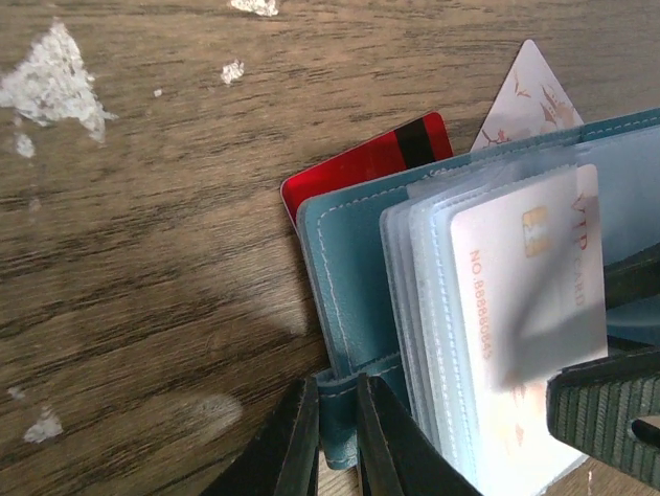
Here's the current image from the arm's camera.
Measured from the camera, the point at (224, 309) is 8.6 centimeters away.
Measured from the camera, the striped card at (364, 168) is 10.0 centimeters away.
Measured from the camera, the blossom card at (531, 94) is 13.4 centimeters away.
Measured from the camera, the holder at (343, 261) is 8.9 centimeters away.
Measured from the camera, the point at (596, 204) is 10.8 centimeters away.
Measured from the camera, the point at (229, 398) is 8.8 centimeters away.
